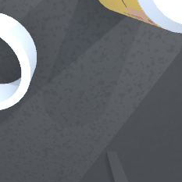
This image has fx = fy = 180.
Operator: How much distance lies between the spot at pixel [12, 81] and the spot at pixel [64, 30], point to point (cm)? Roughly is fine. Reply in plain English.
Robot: The straight-line distance between the spot at pixel [12, 81] and the spot at pixel [64, 30] is 9 centimetres.
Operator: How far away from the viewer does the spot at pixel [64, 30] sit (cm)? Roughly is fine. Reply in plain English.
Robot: The spot at pixel [64, 30] sits 20 centimetres from the camera.
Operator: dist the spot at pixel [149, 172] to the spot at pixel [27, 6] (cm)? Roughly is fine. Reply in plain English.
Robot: The spot at pixel [149, 172] and the spot at pixel [27, 6] sit about 189 centimetres from each other.
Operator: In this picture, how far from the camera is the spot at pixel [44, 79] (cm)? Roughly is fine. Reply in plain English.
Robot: The spot at pixel [44, 79] lies at roughly 22 centimetres from the camera.
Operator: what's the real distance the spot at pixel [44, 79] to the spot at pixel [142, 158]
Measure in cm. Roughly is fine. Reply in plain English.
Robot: The direct distance between the spot at pixel [44, 79] and the spot at pixel [142, 158] works out to 165 centimetres.
